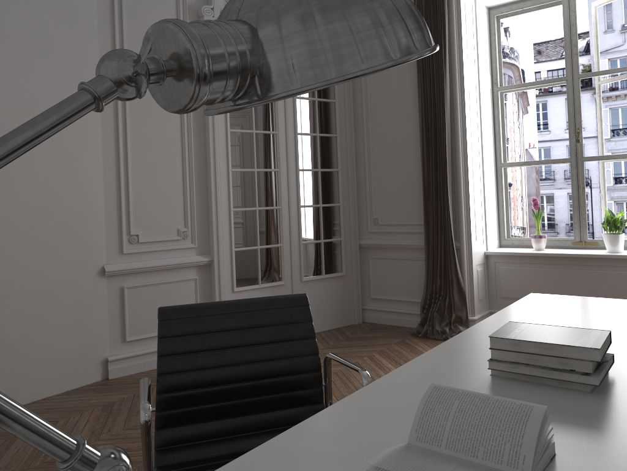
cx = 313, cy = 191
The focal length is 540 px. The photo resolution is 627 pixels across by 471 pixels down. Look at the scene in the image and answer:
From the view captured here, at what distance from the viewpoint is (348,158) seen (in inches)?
208

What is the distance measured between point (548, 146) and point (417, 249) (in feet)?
12.0

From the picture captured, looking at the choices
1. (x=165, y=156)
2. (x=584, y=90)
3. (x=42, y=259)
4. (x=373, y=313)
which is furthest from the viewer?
(x=584, y=90)

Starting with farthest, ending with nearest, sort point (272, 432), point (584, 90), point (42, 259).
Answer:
1. point (584, 90)
2. point (42, 259)
3. point (272, 432)

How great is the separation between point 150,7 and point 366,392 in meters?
3.75

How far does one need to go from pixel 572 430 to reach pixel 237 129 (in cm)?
383

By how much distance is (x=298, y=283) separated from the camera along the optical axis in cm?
490

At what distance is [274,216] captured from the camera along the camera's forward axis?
188 inches

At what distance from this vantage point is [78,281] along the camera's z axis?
378 cm

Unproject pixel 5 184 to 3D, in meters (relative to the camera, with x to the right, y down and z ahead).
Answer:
(-1.95, -0.05, 3.42)

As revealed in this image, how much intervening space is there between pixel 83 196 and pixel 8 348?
42.5 inches

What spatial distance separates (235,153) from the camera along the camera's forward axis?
457 cm

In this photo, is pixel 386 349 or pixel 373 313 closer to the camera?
pixel 386 349

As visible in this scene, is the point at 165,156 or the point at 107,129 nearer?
the point at 107,129

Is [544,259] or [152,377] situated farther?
[544,259]

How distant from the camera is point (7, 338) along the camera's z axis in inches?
133

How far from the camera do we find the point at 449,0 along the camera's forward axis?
476 centimetres

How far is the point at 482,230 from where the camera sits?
4.94m

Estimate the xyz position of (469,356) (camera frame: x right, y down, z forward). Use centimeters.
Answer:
(46, 48, 158)

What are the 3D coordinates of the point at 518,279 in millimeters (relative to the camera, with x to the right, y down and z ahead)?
(1827, 788, 4829)

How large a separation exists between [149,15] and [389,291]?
3236 millimetres

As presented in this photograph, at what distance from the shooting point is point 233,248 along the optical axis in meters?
4.51

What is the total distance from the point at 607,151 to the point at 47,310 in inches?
271
